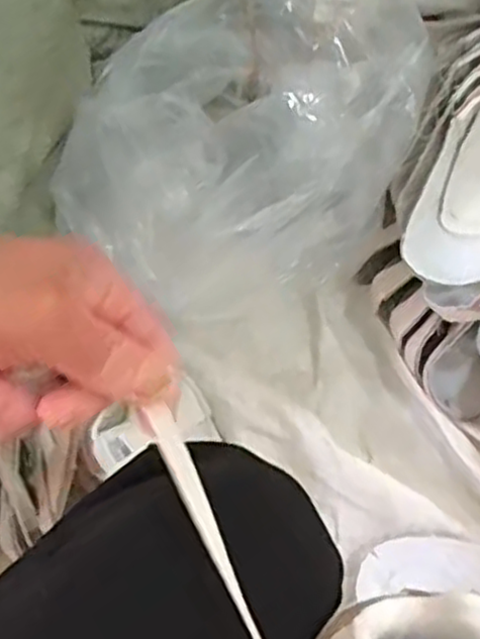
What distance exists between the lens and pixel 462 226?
70.7 centimetres

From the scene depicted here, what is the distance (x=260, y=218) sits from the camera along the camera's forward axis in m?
0.661

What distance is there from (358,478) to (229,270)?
22.7 centimetres

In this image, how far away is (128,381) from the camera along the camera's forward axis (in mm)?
263

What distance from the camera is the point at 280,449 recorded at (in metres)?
0.732

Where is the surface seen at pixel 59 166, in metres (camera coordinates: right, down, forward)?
(-0.183, -0.159, 0.774)

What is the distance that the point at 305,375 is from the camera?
2.542 ft

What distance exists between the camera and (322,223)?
699 millimetres

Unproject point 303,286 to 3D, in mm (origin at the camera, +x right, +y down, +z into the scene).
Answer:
(64, -34, 737)

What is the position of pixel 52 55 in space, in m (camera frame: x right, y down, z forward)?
(-0.149, -0.212, 0.597)

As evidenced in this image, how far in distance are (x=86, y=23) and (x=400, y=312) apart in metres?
0.529

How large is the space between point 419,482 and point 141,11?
67.3 centimetres

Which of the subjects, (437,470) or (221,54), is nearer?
(437,470)

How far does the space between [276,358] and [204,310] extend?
0.110 meters

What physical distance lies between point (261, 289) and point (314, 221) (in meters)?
0.087

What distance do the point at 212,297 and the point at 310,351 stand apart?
130 mm

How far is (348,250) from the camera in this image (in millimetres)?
732

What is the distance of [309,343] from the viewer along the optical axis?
2.565 ft

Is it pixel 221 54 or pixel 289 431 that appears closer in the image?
pixel 289 431

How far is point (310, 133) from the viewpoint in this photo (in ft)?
2.229
